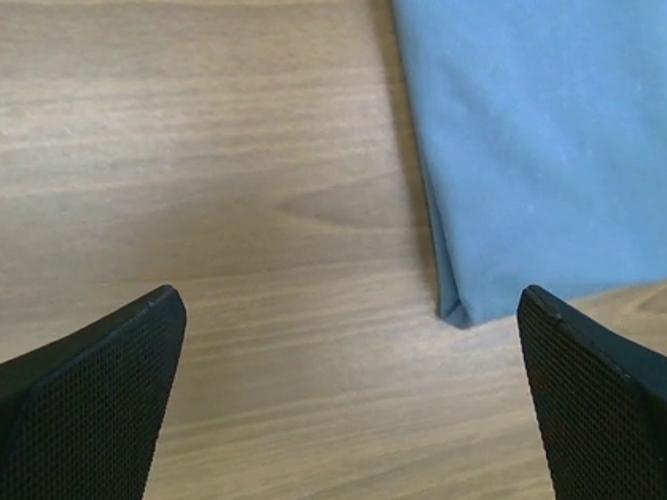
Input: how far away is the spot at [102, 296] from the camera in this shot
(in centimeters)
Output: 23.8 cm
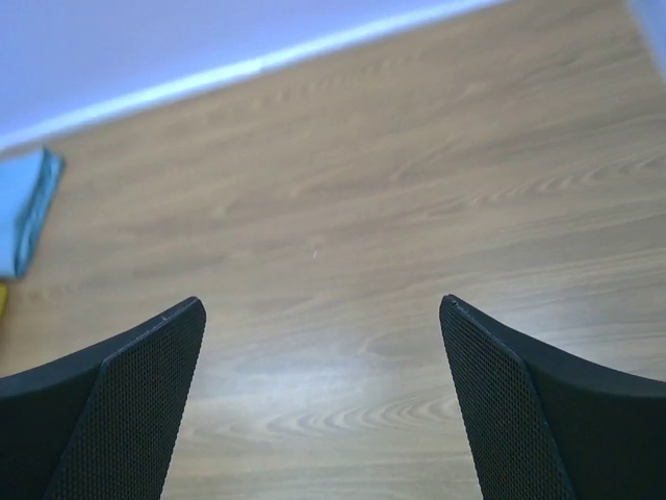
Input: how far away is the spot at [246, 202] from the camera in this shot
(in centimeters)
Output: 55.0 cm
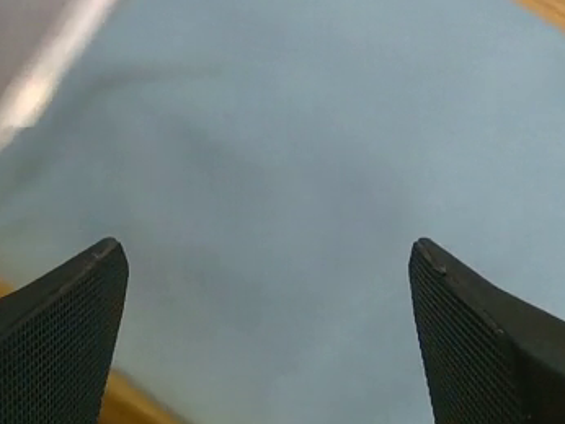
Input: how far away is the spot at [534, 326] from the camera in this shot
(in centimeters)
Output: 9.3 cm
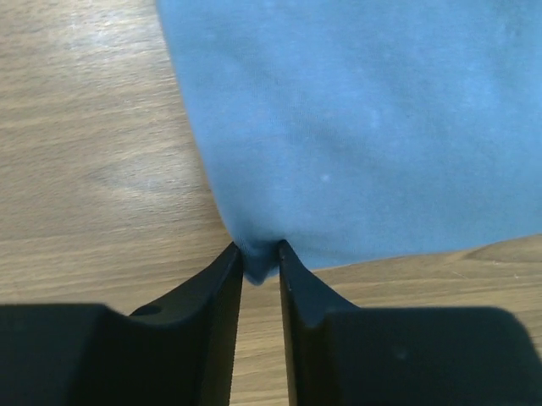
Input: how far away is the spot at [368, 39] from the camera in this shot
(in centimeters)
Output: 11.4 cm
